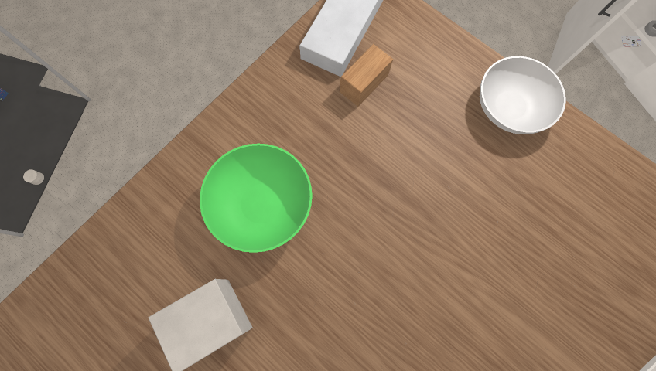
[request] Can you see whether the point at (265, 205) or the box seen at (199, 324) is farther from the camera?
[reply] The point at (265, 205)
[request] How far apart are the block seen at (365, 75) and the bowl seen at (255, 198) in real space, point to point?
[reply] 25.4 cm
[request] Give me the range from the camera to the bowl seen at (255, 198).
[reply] 57.6 cm
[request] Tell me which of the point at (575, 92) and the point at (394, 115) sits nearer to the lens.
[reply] The point at (394, 115)
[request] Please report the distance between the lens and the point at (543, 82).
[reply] 61.5 cm
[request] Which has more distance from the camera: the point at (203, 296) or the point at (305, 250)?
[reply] The point at (305, 250)
